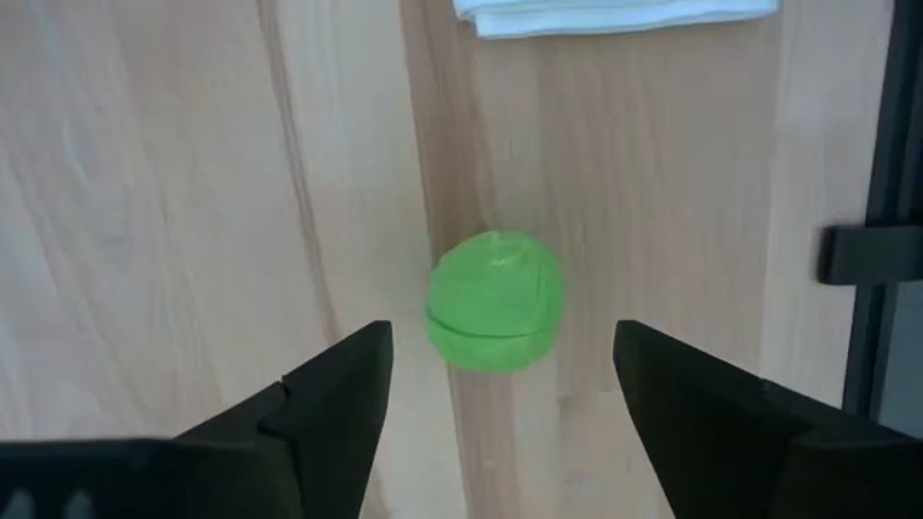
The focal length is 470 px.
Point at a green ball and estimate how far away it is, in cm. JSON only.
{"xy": [493, 304], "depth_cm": 14.5}
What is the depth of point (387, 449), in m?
0.20
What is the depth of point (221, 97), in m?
0.16
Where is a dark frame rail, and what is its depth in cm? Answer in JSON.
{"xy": [876, 260], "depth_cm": 18.6}
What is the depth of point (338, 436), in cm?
7.3
